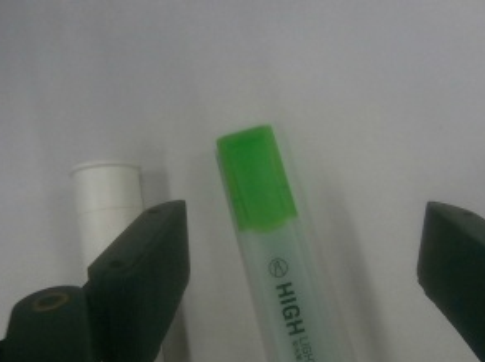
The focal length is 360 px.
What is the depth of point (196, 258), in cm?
15.1
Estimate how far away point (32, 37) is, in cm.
17.1
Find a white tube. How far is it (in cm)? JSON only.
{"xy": [106, 179], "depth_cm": 13.4}
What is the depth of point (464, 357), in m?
0.141
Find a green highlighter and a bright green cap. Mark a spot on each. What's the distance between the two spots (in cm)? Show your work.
Green highlighter: pixel (308, 356), depth ≈ 12.9 cm
Bright green cap: pixel (249, 149), depth ≈ 14.5 cm
Offset across the image ≈ 8.0 cm
Depth offset = 14.5 - 12.9 = 1.6 cm
Straight-line distance = √(offset across the image² + depth offset²) = √(8.0² + 1.6²) = 8.2 cm
